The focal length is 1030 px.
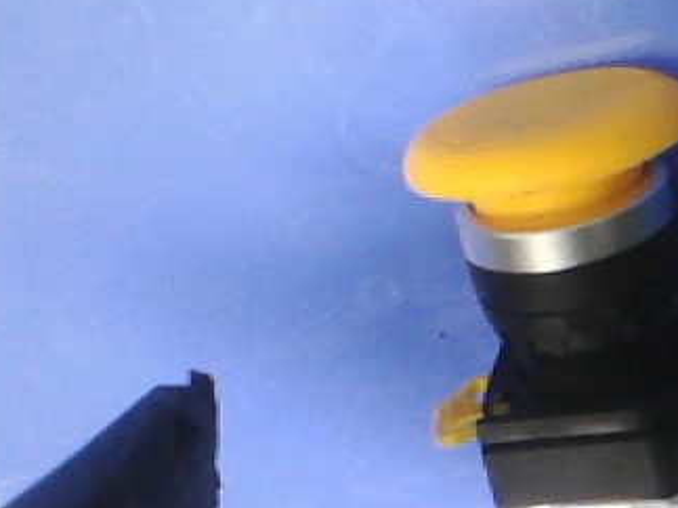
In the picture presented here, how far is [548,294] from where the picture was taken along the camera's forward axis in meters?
0.117

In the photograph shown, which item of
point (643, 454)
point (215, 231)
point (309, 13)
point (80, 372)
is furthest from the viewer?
point (80, 372)

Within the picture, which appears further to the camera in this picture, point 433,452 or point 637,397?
point 433,452

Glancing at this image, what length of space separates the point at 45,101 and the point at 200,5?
34 millimetres

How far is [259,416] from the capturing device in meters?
0.178

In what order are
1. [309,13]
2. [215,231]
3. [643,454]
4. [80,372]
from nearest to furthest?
[643,454] < [309,13] < [215,231] < [80,372]

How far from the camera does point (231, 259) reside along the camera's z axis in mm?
170

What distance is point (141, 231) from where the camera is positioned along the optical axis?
0.175m

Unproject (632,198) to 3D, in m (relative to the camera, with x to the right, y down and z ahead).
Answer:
(0.033, -0.006, 0.115)

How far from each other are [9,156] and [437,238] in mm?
75

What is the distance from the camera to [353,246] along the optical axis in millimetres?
160

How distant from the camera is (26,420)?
199 mm

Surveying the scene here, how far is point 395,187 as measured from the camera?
153mm

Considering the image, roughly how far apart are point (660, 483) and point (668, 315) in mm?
20

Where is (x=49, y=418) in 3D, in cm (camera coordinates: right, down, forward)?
(-5.2, 3.0, 19.6)

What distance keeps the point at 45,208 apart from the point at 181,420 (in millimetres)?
82

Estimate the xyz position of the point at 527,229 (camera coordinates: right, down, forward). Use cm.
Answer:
(2.2, -0.3, 11.7)

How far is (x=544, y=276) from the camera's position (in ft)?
0.383

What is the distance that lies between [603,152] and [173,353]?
92mm

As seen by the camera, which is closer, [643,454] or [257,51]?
[643,454]

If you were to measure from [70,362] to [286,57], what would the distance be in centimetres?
7.2

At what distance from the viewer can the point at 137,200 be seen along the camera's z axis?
173 mm

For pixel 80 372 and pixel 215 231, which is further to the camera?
pixel 80 372
